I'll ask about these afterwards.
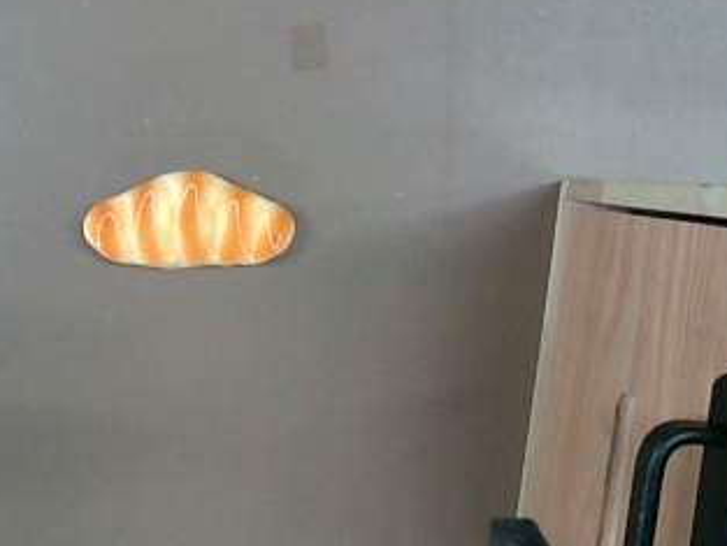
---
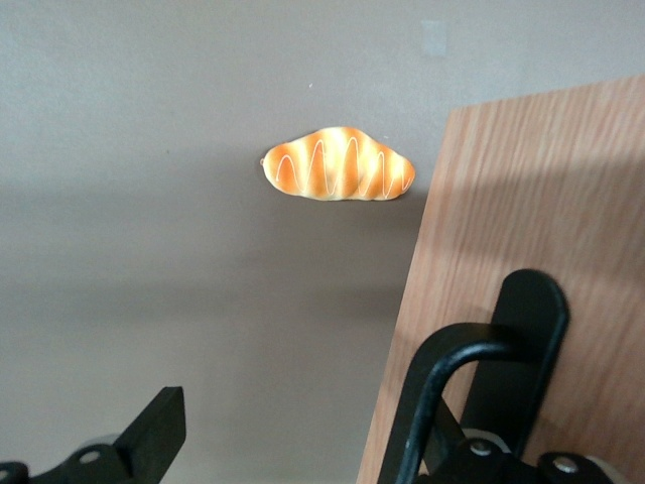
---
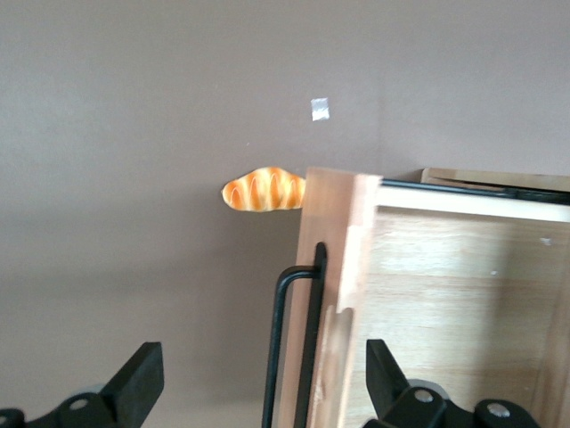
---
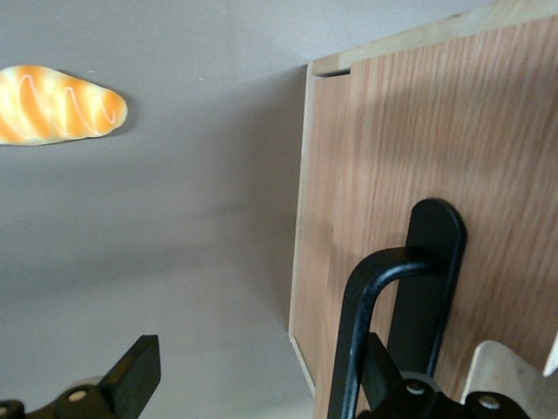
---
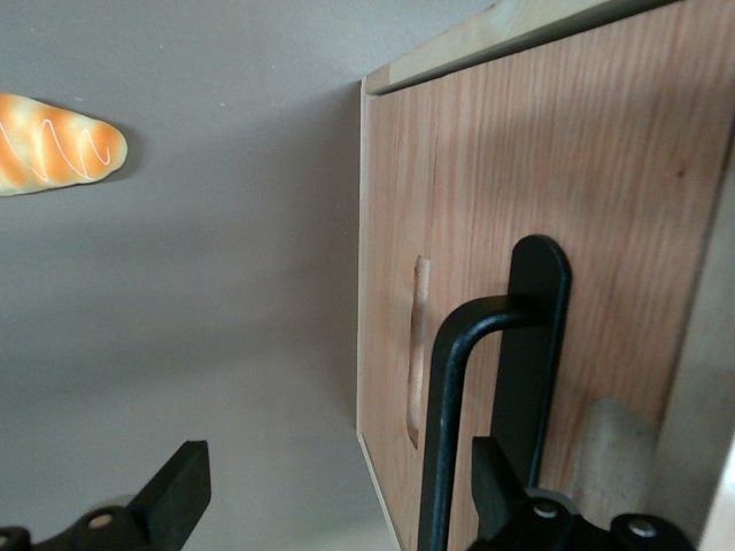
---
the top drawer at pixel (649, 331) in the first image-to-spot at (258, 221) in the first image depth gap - 5 inches.
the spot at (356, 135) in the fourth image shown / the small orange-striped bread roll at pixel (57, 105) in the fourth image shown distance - 10 inches.
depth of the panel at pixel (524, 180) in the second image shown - 6 inches.
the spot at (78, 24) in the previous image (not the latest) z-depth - 12 inches.
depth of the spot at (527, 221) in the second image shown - 5 inches.
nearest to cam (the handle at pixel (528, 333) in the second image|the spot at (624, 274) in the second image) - The spot at (624, 274) in the second image.
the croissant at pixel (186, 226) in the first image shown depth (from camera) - 22 inches.
